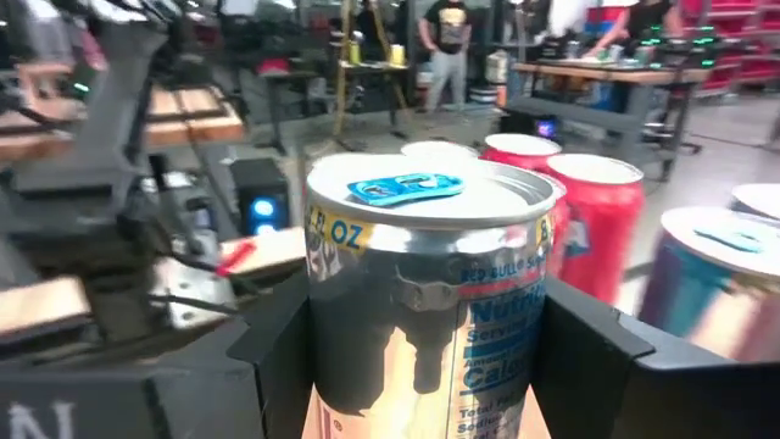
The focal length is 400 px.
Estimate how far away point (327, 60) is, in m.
3.579
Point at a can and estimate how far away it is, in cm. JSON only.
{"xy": [427, 267], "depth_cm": 6.5}
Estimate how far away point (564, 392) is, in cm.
7.8
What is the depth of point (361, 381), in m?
0.073
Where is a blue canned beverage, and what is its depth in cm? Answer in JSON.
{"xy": [711, 304], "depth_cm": 13.8}
